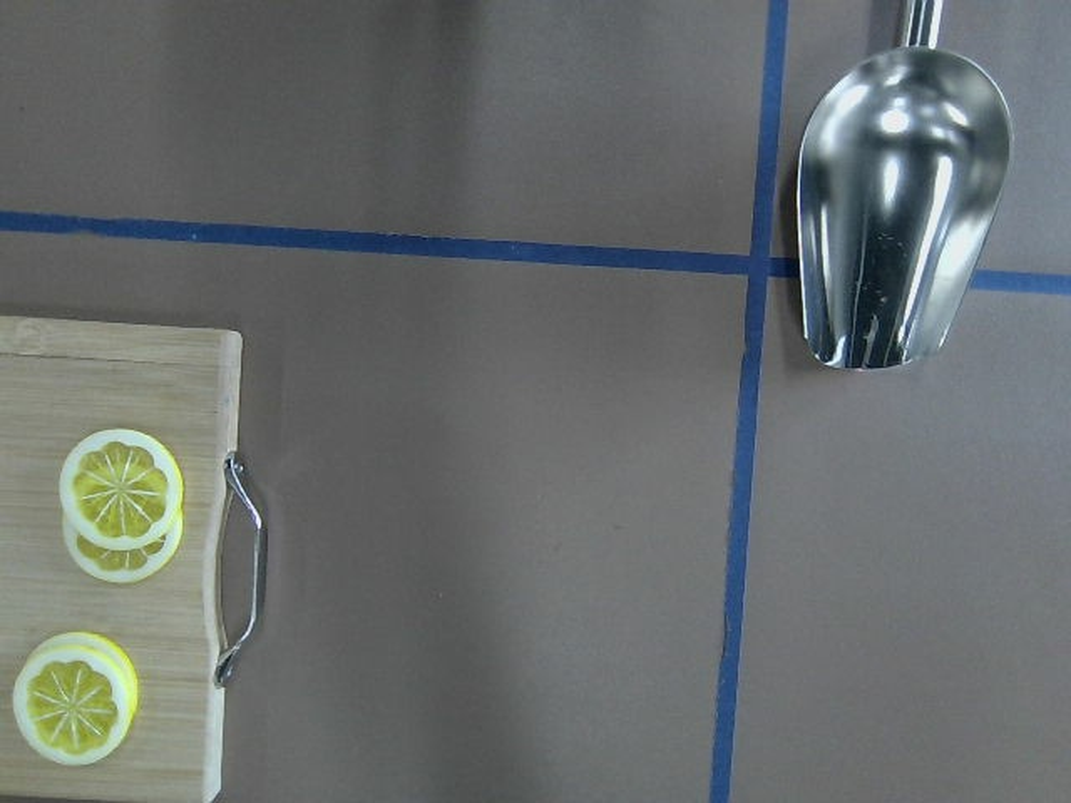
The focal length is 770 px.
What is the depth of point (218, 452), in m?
0.38
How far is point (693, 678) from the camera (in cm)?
39.6
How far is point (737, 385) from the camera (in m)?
0.39
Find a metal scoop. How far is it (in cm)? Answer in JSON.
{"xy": [906, 151], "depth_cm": 34.7}
